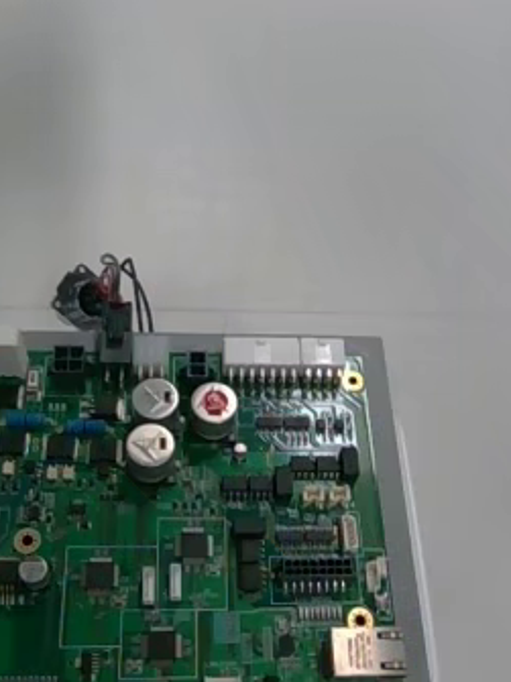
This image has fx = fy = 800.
Operator: which of the point at <231, 664> and the point at <444, 66> does the camera see from farther away
Robot: The point at <444, 66>
Operator: Estimate the camera's range to the point at <442, 573>. Round it.
Robot: 44 cm
Operator: Could you estimate how far the point at <322, 481> is from the camera? Round it.
Robot: 30 cm
Operator: What's the distance between the point at <31, 395> and the point at <322, 481>? Round it.
Robot: 12 cm
